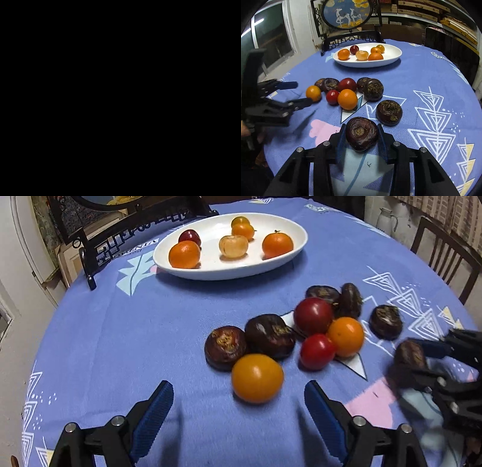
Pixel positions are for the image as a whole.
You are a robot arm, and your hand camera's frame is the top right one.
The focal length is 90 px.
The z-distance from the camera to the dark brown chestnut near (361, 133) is 105 millimetres.
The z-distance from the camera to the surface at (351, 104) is 156 millimetres.
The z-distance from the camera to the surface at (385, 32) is 954 millimetres.
